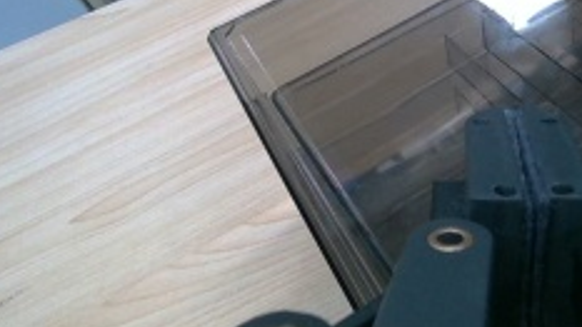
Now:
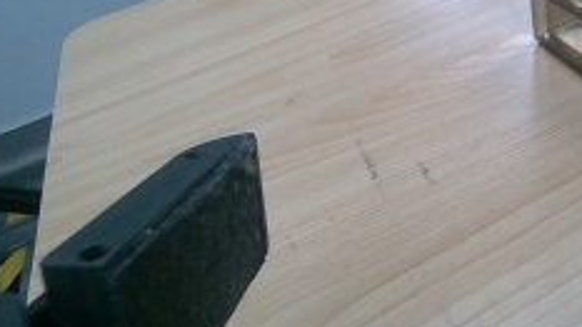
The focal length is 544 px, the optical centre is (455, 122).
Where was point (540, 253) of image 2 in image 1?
out of view
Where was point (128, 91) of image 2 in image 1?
out of view
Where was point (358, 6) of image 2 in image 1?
[128, 126]
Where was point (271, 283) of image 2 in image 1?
out of view
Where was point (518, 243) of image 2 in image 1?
out of view
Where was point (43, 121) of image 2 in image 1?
out of view
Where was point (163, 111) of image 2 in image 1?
out of view
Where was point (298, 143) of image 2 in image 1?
out of view
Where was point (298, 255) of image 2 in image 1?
out of view
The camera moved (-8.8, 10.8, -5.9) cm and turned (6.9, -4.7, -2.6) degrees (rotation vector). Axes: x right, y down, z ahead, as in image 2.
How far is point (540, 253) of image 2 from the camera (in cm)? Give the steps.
Same point in image 1: out of view, so can't triangulate
Depth by eye: about 20.0 cm
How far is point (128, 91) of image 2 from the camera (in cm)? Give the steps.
Same point in image 1: out of view, so can't triangulate
Depth by eye: about 32.9 cm
